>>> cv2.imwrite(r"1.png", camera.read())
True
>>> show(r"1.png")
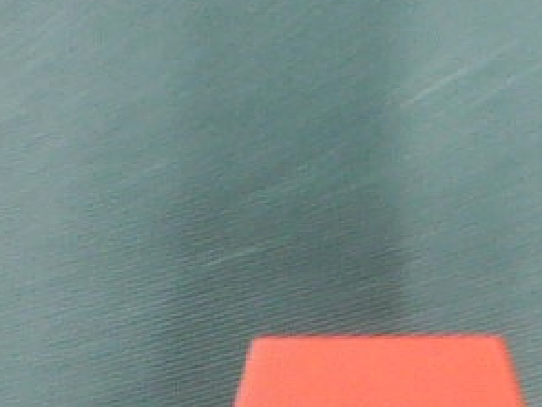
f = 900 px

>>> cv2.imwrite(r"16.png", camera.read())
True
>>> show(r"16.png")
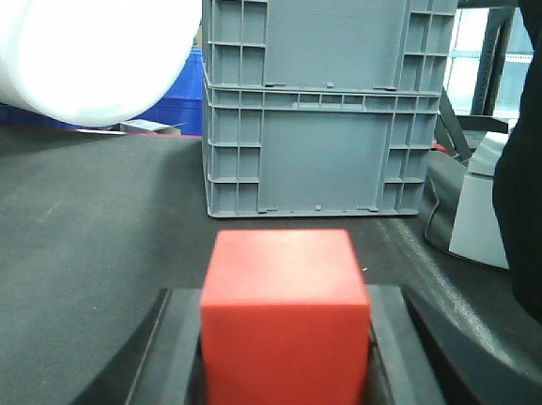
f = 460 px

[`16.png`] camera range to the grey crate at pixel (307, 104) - 79.5 cm
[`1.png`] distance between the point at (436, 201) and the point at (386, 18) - 5.1 cm
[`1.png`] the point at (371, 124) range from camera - 23.7 cm
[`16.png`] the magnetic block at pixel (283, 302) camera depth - 8.4 cm
